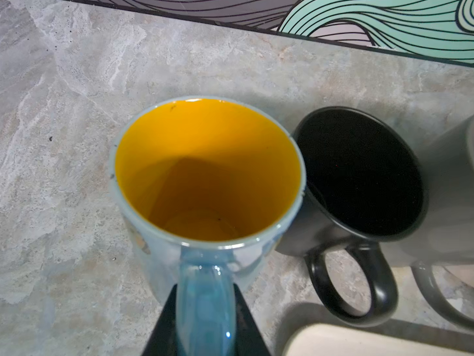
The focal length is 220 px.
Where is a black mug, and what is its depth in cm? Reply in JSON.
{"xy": [336, 220], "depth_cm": 11.7}
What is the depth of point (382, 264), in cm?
12.5
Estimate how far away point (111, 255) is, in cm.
18.8
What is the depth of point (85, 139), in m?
0.232
